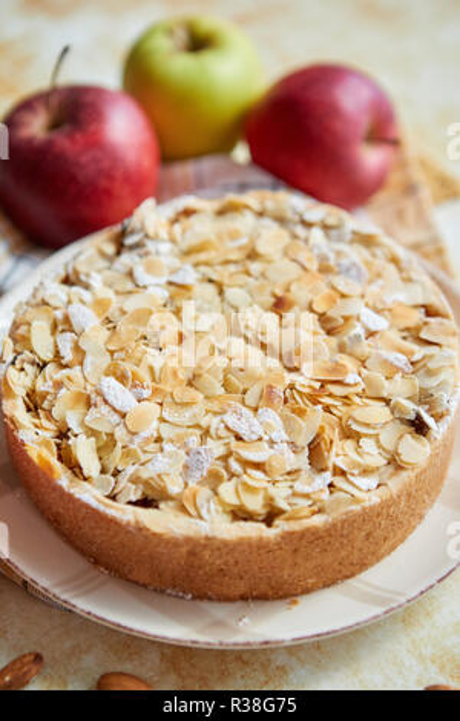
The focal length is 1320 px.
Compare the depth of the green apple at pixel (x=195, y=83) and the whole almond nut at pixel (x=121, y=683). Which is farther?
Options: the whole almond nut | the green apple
the green apple
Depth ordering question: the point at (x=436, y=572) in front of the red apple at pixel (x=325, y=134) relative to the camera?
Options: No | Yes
Yes
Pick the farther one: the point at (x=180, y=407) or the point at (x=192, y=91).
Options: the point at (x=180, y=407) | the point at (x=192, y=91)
the point at (x=192, y=91)
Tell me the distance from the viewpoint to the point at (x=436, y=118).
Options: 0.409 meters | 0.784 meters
0.784 meters
